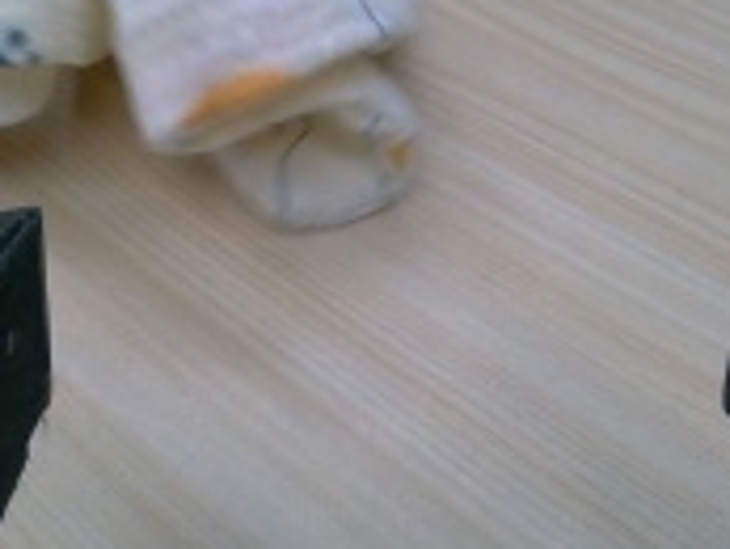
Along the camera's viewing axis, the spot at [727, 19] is 0.256 m out.
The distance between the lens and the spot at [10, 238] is 0.087 m.
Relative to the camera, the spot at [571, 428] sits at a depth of 0.170 m.
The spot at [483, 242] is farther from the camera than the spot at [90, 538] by 0.047 m.
